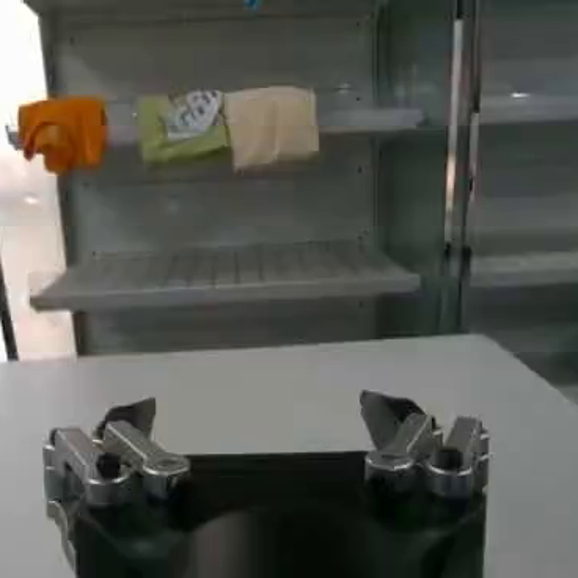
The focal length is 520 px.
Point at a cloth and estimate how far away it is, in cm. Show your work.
Location: (269, 113)
Edge pixels: (229, 131), (317, 120)
Size in pixels = sqrt((317 - 229)^2 + (131 - 120)^2) = 89 px
Real size ≈ 18.7 cm
Distance = focal length * real size / size in pixels = 520 * 18.7 / 89 = 109.3 cm
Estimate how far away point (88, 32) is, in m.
1.42
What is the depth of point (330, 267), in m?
1.29
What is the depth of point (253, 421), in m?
0.50
